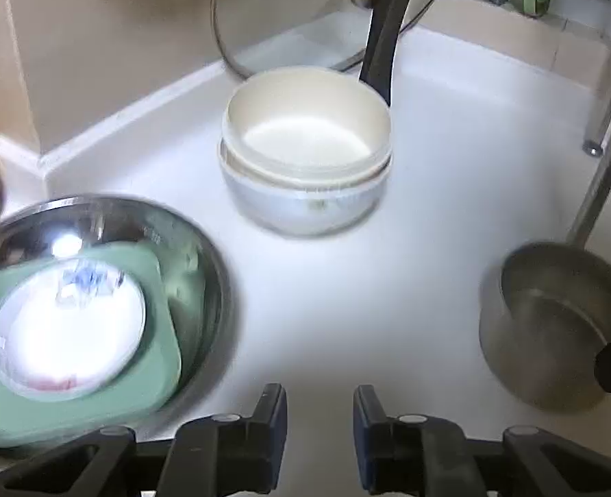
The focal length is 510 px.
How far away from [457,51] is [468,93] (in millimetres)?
57

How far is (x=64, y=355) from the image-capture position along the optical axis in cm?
28.6

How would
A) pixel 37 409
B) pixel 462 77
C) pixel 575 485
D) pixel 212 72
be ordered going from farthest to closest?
pixel 462 77 > pixel 212 72 > pixel 37 409 > pixel 575 485

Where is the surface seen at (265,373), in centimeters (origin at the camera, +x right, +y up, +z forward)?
(-2.4, -7.3, 29.7)

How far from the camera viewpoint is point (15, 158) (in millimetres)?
359

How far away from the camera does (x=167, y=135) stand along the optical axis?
44.8 cm

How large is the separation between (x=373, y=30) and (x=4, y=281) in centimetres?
39.5

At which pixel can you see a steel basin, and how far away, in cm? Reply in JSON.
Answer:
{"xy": [192, 256], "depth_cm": 32.2}

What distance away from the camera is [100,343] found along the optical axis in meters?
0.292

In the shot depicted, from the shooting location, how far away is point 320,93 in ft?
1.271

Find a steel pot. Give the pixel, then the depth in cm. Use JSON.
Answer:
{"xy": [562, 331], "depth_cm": 33.4}

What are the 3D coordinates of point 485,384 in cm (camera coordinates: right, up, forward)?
(11.2, -8.4, 29.9)

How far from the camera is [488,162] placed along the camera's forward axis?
19.34 inches

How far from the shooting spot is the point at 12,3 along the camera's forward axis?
27.0 cm

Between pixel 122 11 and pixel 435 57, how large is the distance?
1.354 ft

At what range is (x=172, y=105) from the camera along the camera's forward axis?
0.439 metres

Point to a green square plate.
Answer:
(76, 420)

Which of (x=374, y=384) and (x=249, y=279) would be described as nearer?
(x=374, y=384)

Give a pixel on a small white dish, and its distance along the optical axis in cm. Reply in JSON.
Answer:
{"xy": [69, 324], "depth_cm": 30.3}

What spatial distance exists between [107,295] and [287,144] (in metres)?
0.182

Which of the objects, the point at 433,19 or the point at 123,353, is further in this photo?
the point at 433,19
